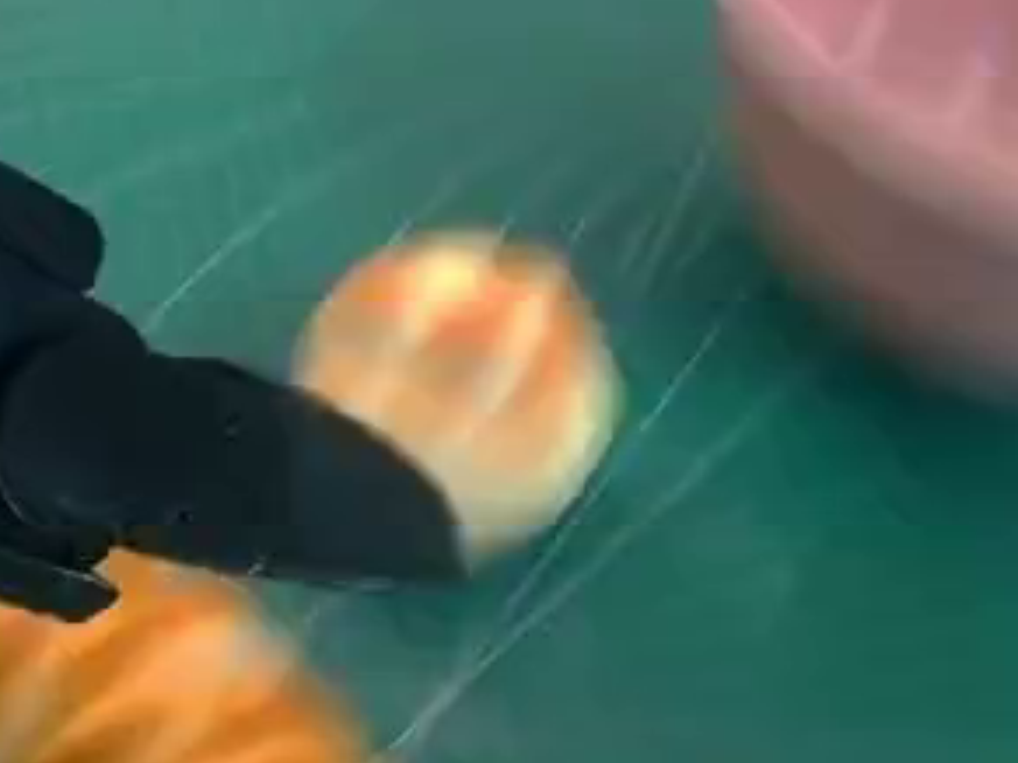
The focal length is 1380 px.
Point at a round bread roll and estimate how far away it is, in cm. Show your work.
Pixel: (456, 344)
Opposite edges: (367, 260), (584, 478)
Size in pixels = √((584 - 367)² + (478 - 260)²) = 308 px
Real size ≈ 7.2 cm
Depth = focal length · real size / size in pixels = 1380 · 7.2 / 308 = 32.3 cm
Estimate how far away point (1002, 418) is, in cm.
36.5
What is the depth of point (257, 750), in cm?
25.2
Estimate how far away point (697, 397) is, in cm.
36.5
